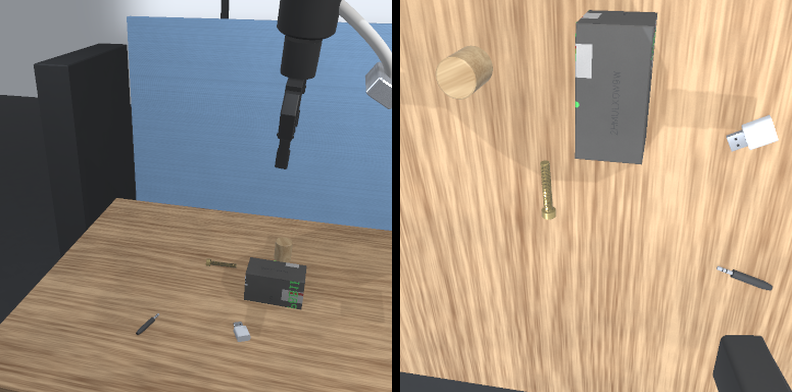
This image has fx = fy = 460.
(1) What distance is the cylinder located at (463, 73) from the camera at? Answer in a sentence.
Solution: The image puts the cylinder located at (463, 73) at a depth of 31.3cm.
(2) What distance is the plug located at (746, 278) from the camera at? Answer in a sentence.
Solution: The image puts the plug located at (746, 278) at a depth of 39.9cm.
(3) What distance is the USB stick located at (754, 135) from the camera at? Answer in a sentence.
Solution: The image puts the USB stick located at (754, 135) at a depth of 33.2cm.
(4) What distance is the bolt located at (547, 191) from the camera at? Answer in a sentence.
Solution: The image puts the bolt located at (547, 191) at a depth of 38.2cm.
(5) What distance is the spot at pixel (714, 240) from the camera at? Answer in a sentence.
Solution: The image puts the spot at pixel (714, 240) at a depth of 39.2cm.
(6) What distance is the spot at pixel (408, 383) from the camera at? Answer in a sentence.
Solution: The image puts the spot at pixel (408, 383) at a depth of 216.3cm.
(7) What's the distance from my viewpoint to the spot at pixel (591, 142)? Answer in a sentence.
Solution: From where the picture was taken, the spot at pixel (591, 142) is about 30.9cm away.
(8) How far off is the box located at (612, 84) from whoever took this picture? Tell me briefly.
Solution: The depth of the box located at (612, 84) is 28.7cm.
